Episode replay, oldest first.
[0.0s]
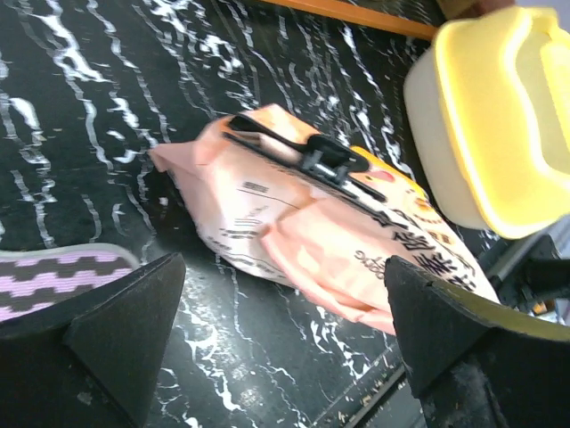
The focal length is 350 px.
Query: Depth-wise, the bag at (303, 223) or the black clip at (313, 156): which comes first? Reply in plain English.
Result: The black clip is nearer the lens.
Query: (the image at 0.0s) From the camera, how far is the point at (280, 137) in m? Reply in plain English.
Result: Looks like 0.174 m.
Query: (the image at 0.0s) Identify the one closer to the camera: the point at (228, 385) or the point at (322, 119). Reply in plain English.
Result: the point at (228, 385)
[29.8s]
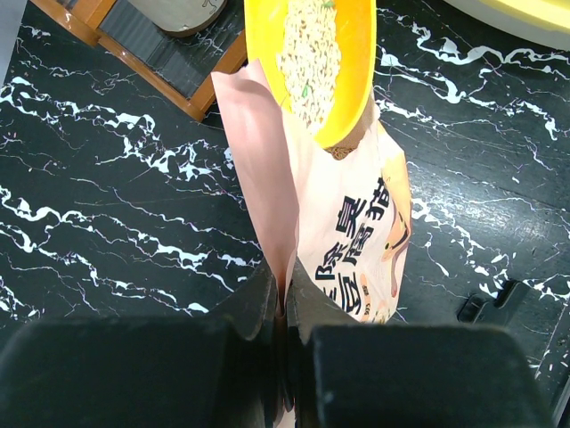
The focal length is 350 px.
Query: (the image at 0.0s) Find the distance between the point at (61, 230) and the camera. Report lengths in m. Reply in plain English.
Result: 0.265 m, roughly.
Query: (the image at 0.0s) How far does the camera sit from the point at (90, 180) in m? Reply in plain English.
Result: Depth: 0.280 m.
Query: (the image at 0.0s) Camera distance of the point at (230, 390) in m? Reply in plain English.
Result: Close to 0.308 m.
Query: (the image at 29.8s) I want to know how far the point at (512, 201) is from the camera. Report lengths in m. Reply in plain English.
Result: Estimated at 0.356 m.
